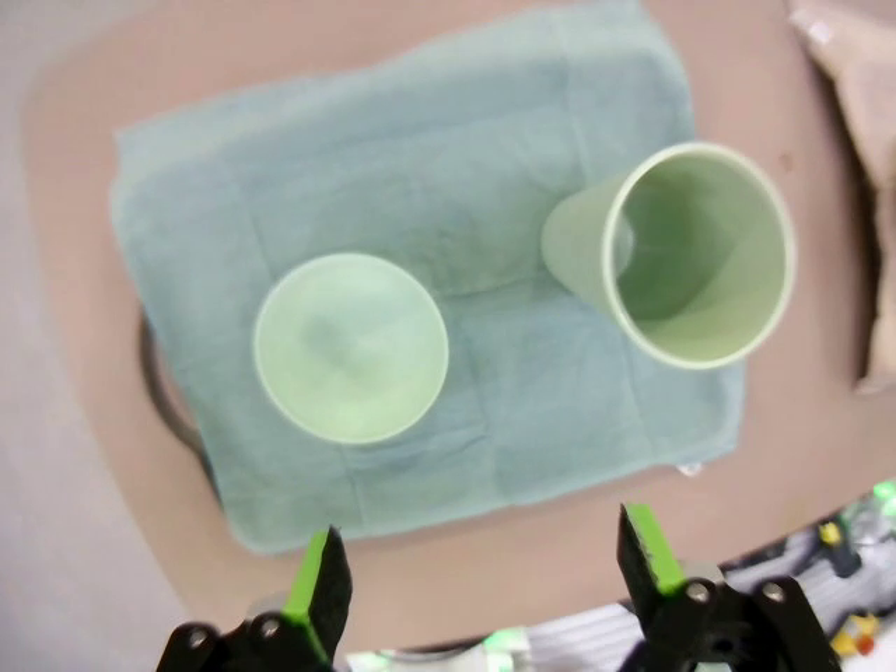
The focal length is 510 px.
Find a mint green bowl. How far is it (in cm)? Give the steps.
Position in the image: (350, 329)
Edge pixels: (351, 254), (351, 443)
Span in pixels = 443 − 254 = 189 px
Real span ≈ 11.7 cm
Depth = focal length × real span ÷ span in pixels = 510 × 11.7 ÷ 189 = 31.6 cm
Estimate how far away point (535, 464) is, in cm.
37.0
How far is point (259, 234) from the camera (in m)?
0.32
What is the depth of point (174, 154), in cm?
29.8
